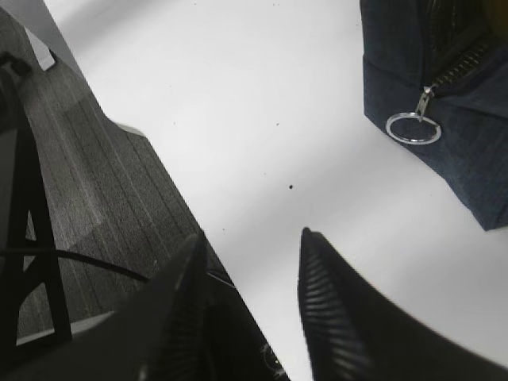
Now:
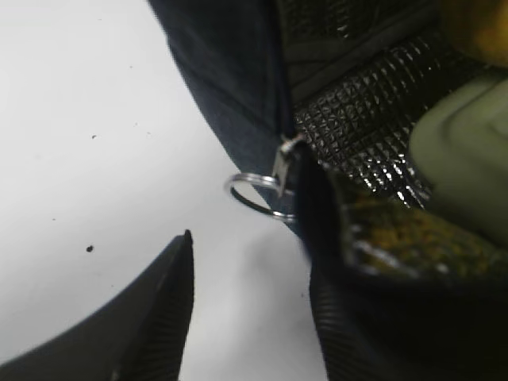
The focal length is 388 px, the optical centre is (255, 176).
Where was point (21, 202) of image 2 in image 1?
[235, 166]
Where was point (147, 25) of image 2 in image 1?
[293, 50]
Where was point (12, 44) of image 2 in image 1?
[206, 75]
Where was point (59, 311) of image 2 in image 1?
[275, 223]
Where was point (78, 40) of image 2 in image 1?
[249, 66]
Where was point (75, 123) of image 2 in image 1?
[259, 117]
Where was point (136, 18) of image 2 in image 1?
[285, 46]
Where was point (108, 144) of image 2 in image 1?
[283, 126]
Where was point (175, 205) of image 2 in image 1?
[334, 156]
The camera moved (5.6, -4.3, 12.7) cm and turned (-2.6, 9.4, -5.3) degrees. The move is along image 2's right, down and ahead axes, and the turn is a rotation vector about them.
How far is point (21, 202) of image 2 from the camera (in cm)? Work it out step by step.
In image 1: (235, 166)
Lens distortion: small
With the camera's turn undone = (235, 166) rotated by (2.6, -9.4, 5.3) degrees = (172, 143)
Disparity in x = 172 - 21 = 151 px
Pixels from centre = 172 - 255 = -83 px
Depth = (focal length * move right - pixels from centre * move ahead) / disparity = (388 * 5.6 - (-83) * 12.7) / 151 = (2172.8 - (-1054.1)) / 151 = 3226.9 / 151 = 21.4 cm
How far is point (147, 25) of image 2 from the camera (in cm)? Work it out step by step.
In image 1: (293, 50)
Lens distortion: small
With the camera's turn undone = (293, 50) rotated by (2.6, -9.4, 5.3) degrees = (242, 32)
Disparity in x = 242 - 147 = 95 px
Pixels from centre = 242 - 255 = -13 px
Depth = (focal length * move right - pixels from centre * move ahead) / disparity = (388 * 5.6 - (-13) * 12.7) / 95 = (2172.8 - (-165.1)) / 95 = 2337.9 / 95 = 24.6 cm
